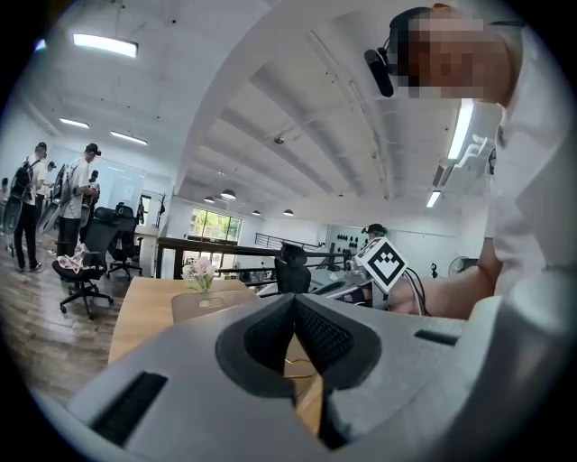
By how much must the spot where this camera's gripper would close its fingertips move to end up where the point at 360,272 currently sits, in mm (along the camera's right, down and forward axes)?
(110, 20, 98)

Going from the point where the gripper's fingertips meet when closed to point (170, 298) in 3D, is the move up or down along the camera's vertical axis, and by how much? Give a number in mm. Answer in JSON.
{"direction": "down", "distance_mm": 318}

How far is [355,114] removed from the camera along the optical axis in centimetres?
173.2

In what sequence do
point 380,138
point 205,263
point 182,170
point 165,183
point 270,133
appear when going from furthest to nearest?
point 165,183 → point 270,133 → point 182,170 → point 380,138 → point 205,263

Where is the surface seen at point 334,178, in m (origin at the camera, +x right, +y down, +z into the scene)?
(1.745, -1.963, 4.914)

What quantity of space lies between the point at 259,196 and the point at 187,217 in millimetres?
4006

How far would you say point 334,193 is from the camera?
5874 mm

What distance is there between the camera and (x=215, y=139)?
342.3 centimetres

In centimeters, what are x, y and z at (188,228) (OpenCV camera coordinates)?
(-533.4, -2.0, 625.4)

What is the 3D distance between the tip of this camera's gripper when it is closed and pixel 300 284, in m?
1.007

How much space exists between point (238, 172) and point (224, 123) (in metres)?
2.624

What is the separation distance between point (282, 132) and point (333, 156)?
5.855 ft

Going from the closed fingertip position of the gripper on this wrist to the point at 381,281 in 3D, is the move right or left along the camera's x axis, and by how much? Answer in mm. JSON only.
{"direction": "right", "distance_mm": 128}

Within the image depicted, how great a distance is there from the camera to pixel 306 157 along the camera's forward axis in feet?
13.269

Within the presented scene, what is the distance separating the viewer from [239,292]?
45.1 centimetres

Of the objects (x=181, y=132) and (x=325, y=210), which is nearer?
(x=181, y=132)

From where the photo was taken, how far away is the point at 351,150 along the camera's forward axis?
3048 millimetres

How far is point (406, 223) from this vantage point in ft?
13.379

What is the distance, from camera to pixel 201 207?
20.235 ft

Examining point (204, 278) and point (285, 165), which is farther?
point (285, 165)

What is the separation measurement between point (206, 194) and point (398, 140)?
7.974m

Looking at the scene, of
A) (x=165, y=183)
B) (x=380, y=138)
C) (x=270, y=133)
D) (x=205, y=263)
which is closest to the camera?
(x=205, y=263)

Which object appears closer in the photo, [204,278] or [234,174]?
[204,278]

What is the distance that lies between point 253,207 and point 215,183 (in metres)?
2.384

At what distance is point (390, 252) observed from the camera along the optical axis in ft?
0.617

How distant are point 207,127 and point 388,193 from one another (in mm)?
5368

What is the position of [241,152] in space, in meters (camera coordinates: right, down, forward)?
(-1.632, -2.604, 4.091)
